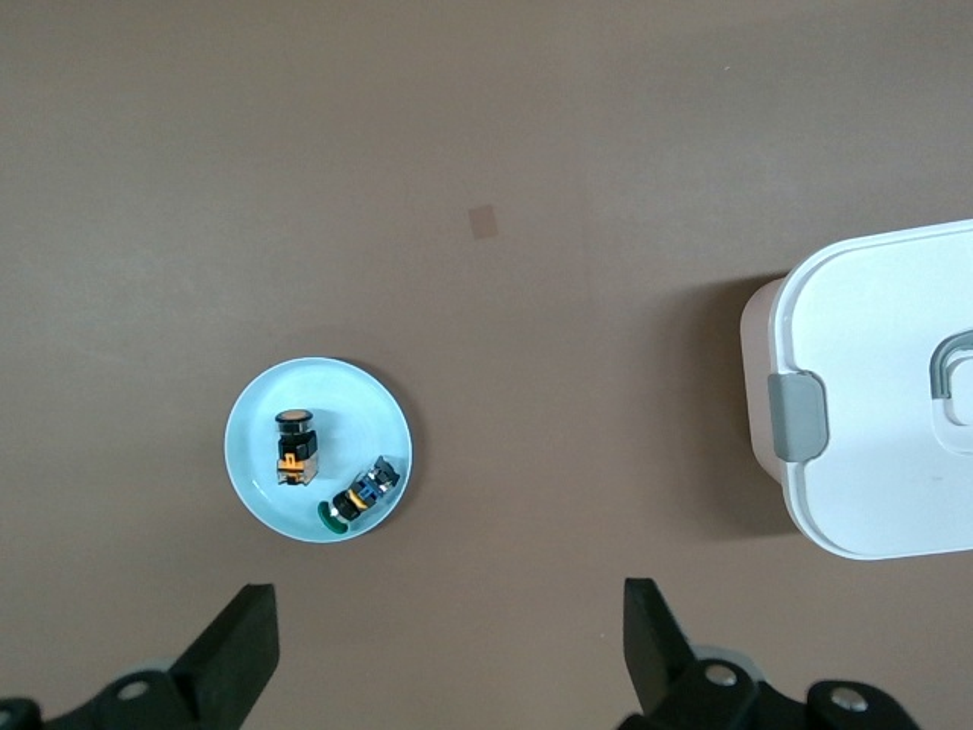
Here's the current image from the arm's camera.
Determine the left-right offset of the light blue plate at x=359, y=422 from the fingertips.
left 121 millimetres
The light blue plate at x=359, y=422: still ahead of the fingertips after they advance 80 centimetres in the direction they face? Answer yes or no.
no
